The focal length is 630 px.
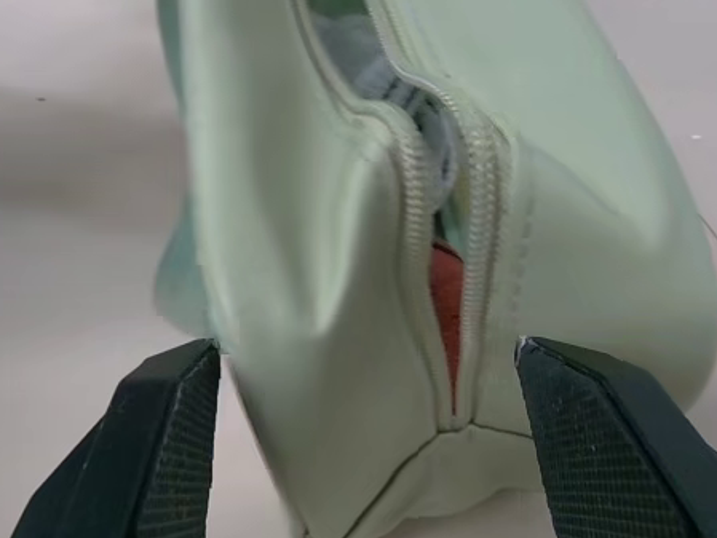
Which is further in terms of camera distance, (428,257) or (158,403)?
(428,257)

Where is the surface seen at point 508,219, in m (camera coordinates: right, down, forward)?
(0.023, -0.008, 0.100)

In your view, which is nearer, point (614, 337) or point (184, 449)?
point (184, 449)

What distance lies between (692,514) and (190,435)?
2.19 inches

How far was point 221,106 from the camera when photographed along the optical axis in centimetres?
10.6

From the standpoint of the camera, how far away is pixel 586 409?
0.264 feet

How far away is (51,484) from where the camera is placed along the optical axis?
64 millimetres

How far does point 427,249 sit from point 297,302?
0.02 meters

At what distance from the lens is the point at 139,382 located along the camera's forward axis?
7.7cm

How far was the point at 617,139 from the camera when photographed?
122 mm

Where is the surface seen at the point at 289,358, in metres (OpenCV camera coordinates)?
(-0.010, 0.013, 0.091)

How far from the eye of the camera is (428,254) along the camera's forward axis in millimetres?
100

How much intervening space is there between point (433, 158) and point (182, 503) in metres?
0.06

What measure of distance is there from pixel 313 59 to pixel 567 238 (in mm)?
54

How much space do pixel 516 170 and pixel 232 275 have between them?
0.147 ft

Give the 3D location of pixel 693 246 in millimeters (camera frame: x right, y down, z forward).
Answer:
(61, -4, 120)

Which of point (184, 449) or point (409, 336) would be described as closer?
point (184, 449)

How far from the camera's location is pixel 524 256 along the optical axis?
0.10m

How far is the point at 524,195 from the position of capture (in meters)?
0.10

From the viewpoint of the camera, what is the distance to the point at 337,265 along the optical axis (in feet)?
0.31
